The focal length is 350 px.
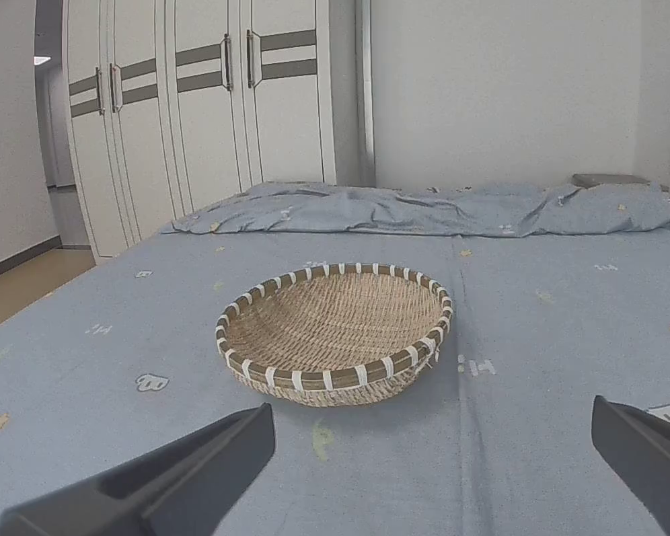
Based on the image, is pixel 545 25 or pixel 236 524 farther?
pixel 545 25

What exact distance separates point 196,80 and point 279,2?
49.4 centimetres

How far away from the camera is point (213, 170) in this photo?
62.28 inches

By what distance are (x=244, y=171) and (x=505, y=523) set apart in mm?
1561

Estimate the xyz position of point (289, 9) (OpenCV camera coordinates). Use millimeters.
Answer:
(-239, -1019, 1221)

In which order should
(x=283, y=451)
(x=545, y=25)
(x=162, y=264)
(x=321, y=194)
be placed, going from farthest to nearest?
(x=545, y=25) → (x=321, y=194) → (x=162, y=264) → (x=283, y=451)

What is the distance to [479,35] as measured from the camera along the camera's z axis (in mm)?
1471

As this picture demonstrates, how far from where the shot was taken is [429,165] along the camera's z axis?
1809mm

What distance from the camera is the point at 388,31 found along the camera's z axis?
158.7 cm

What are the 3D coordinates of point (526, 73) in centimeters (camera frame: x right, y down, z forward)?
(96.0, -103.3, 147.3)

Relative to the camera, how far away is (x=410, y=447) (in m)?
0.309

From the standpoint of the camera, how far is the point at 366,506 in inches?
10.27

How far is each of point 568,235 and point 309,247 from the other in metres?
0.654

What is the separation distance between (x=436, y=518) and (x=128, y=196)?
2.005 metres

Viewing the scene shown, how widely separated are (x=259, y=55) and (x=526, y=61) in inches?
52.37

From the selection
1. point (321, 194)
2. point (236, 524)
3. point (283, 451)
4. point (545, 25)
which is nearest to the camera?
point (236, 524)

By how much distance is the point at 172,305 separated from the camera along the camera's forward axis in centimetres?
65.4

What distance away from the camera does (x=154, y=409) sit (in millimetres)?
402

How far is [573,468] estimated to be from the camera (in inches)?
9.44

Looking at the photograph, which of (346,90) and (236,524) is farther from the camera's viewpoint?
(346,90)

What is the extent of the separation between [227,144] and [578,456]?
5.298 feet

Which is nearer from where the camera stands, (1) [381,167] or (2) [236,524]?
(2) [236,524]

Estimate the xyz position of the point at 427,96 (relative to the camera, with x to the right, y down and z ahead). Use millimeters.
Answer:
(456, -911, 1673)
